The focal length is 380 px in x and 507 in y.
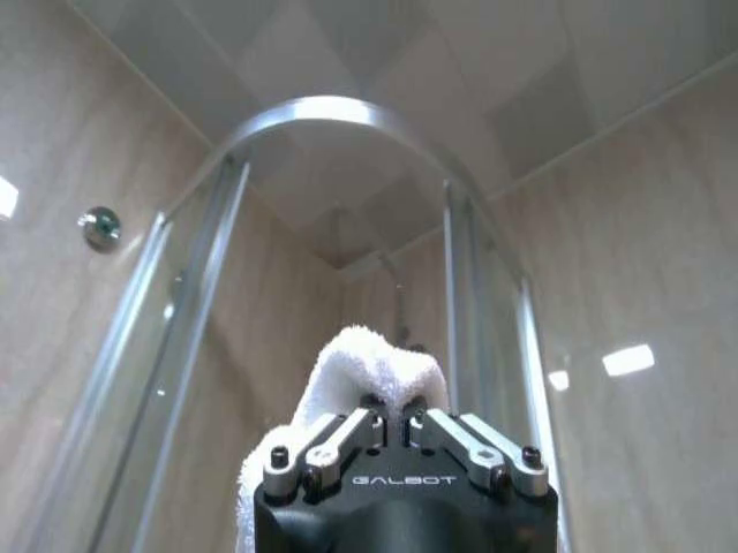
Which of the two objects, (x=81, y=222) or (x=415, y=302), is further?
(x=415, y=302)

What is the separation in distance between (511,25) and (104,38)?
126.7 centimetres

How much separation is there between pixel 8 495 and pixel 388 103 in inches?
47.99

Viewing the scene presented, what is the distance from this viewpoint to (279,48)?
1.170 m

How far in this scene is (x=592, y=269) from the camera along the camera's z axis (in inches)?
42.90

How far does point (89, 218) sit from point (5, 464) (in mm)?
490

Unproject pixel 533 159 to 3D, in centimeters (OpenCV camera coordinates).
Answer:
(56.7, -32.5, 132.1)

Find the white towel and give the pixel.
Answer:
(369, 366)

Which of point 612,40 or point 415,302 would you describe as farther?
point 415,302

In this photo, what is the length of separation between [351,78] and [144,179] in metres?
0.707

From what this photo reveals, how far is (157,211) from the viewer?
1199 millimetres

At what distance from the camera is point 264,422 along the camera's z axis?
4.278ft

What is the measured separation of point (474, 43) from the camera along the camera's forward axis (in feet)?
3.615

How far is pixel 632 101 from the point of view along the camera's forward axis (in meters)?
1.164

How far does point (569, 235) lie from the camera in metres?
1.180

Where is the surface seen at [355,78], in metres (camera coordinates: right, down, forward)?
(-0.057, -0.491, 1.204)

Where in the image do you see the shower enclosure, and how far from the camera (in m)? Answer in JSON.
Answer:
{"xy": [311, 115], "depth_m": 0.880}

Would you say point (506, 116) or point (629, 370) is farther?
point (506, 116)

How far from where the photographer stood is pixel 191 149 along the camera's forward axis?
1.366 m
